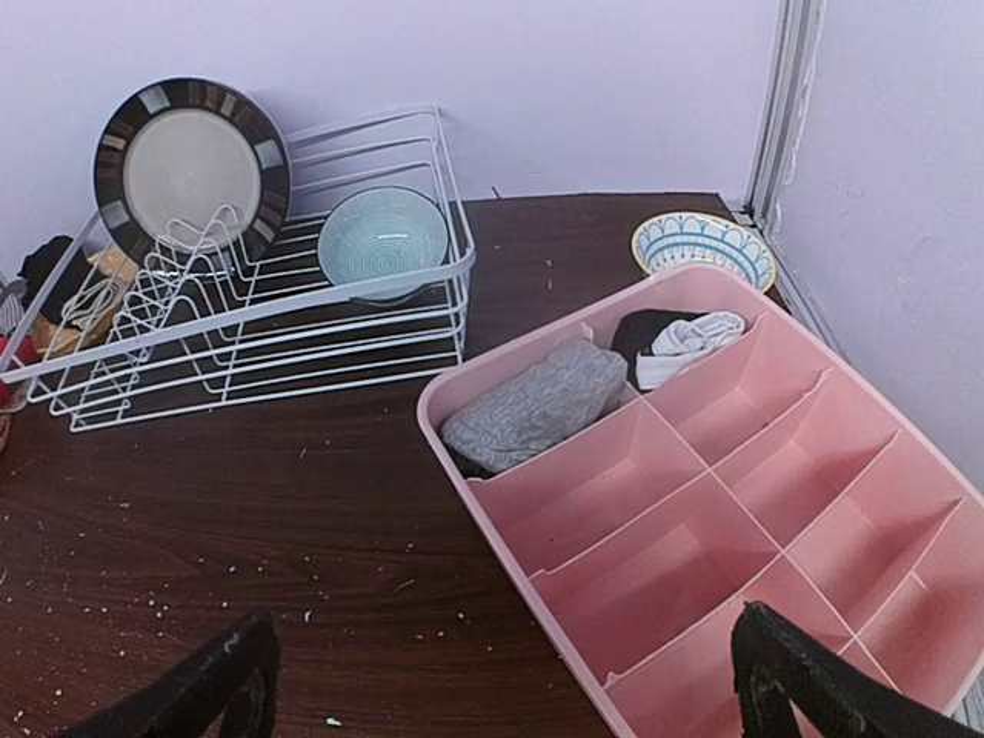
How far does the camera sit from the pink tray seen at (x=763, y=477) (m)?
Around 0.318 metres.
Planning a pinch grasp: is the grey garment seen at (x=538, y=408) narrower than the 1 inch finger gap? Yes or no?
No.
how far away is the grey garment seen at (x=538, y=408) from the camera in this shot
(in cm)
Around 28.3 centimetres.
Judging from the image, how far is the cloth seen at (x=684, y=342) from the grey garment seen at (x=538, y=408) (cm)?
Around 10.3 centimetres.
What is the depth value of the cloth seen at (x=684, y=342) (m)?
Around 0.308 metres.
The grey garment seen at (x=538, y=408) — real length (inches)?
Around 4.1 inches.
